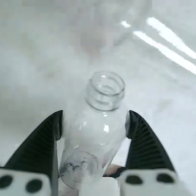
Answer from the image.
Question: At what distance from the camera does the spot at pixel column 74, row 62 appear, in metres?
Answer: 0.143 m

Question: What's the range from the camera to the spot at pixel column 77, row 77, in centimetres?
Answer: 15.0 cm

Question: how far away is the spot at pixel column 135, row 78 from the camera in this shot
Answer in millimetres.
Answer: 149 mm

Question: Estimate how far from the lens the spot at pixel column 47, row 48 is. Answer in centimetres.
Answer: 13.7 cm

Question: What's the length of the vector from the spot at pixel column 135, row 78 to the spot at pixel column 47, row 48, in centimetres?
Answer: 7.2 cm

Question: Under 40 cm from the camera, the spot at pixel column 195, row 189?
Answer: yep

